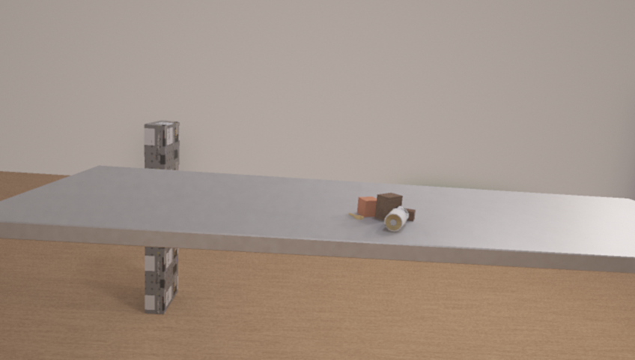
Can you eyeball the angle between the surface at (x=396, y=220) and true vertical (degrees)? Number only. 4
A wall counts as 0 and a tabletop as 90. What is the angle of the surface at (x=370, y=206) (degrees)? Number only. 0
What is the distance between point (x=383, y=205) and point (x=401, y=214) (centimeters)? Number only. 6
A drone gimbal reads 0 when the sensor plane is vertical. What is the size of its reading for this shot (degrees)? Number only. 11
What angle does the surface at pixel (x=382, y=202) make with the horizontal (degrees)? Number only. 90
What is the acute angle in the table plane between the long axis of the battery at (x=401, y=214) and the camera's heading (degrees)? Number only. 21
